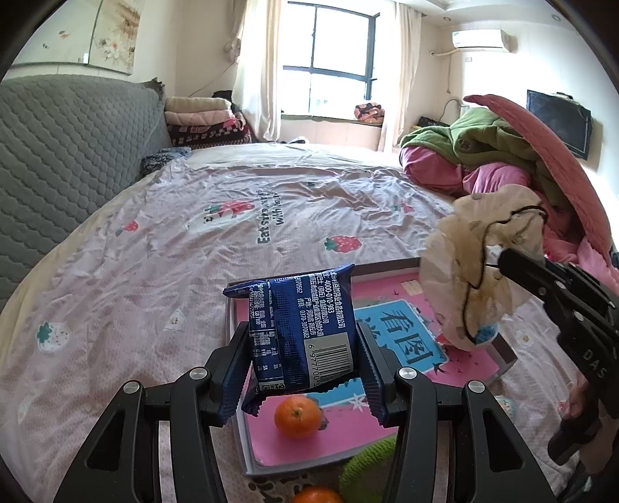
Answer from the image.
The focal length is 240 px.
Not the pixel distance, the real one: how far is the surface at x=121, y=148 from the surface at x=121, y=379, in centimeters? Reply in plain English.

The surface at x=121, y=148 and the surface at x=121, y=379 sit about 104.4 centimeters from each other.

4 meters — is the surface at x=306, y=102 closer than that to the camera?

yes

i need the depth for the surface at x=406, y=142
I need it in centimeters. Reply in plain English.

In camera coordinates, the surface at x=406, y=142 has a depth of 96.5 centimeters.

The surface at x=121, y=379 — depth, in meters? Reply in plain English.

The range from the camera to the surface at x=121, y=379 is 0.176 meters.

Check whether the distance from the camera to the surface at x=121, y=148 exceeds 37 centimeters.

yes

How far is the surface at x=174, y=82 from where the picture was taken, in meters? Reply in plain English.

Seen from the camera, the surface at x=174, y=82 lies at a depth of 1.688 meters.

